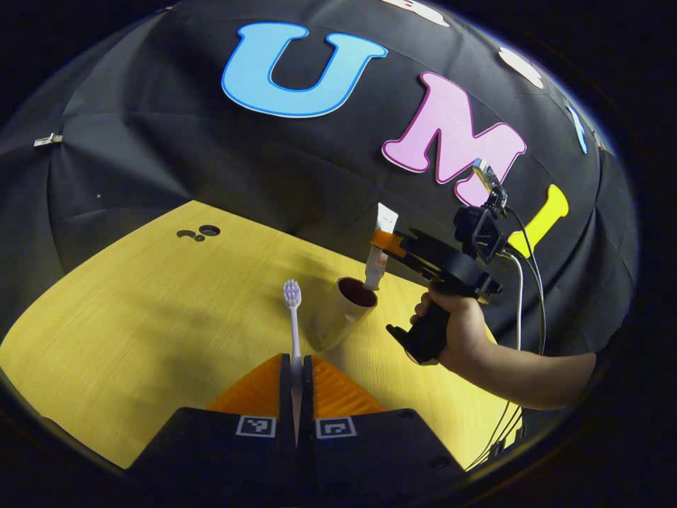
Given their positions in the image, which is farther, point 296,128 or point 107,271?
point 296,128

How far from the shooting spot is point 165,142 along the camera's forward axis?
0.361 meters

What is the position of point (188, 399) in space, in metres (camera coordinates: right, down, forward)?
(-0.159, 0.190, 0.162)

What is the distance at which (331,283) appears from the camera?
0.517 metres

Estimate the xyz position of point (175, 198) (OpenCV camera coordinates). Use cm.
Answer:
(-44.1, -18.1, 48.8)

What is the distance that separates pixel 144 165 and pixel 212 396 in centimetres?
59.8

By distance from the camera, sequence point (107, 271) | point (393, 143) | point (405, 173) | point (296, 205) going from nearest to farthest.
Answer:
point (107, 271) < point (393, 143) < point (405, 173) < point (296, 205)

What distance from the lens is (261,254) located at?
49.6 centimetres

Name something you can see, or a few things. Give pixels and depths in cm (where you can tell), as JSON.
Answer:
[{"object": "beige cup", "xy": [344, 310], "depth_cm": 30.2}, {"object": "white toothbrush", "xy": [293, 304]}, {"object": "yellow desktop", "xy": [145, 317], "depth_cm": 21.7}, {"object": "upright white toothpaste tube", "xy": [375, 269]}, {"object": "forearm", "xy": [526, 374]}]

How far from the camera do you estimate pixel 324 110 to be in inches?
14.62

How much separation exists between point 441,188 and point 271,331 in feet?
1.637

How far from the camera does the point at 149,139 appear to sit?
0.336 metres

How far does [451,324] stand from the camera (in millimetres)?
183

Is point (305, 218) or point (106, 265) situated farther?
point (305, 218)

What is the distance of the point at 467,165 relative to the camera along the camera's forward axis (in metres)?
0.438

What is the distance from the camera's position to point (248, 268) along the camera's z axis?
43.2cm

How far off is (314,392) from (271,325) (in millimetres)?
269

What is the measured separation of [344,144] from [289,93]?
0.560 feet
